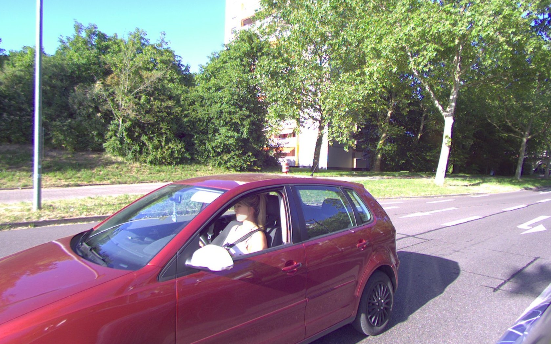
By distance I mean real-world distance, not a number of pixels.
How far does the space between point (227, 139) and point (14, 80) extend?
44.7ft

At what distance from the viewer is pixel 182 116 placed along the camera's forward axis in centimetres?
2160

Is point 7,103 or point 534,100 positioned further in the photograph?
point 534,100

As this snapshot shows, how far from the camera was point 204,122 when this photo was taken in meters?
22.0

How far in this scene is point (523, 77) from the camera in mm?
22465

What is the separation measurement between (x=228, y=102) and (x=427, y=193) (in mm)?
13801

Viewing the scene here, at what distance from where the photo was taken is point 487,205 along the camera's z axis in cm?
1406

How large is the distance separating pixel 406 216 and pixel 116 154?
15.9 metres

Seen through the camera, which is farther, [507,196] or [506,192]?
[506,192]

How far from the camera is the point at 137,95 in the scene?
1969 cm

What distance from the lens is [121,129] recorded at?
18784mm

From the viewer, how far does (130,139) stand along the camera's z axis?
18.9 m

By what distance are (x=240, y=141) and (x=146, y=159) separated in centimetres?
638

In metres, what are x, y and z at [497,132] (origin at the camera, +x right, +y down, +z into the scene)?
(31.79, -5.46, 48.49)

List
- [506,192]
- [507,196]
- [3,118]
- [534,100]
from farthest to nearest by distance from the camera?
[534,100]
[506,192]
[507,196]
[3,118]

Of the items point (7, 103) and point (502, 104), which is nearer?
point (7, 103)

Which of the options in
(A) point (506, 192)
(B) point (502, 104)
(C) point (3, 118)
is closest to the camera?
(C) point (3, 118)

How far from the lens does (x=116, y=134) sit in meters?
18.9

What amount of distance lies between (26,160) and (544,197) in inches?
1104

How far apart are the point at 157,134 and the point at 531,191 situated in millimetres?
26002

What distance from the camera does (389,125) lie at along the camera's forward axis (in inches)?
1434

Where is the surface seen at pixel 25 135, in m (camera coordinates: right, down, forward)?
(-14.01, -1.96, 17.39)

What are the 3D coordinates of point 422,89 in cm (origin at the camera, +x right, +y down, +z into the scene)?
(1250, -679, 2832)
